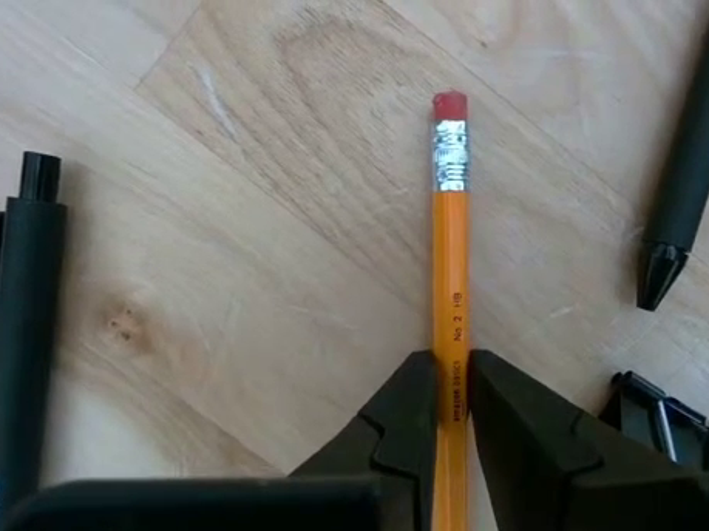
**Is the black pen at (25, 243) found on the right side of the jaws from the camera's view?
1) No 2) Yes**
1)

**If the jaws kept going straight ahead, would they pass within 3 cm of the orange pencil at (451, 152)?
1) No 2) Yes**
1)

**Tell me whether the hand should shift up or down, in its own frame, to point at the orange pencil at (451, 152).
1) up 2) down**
1)

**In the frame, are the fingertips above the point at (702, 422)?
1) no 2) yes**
2)

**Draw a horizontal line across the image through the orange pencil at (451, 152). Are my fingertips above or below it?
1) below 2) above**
1)

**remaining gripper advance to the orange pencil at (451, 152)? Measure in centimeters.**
0.7 cm.

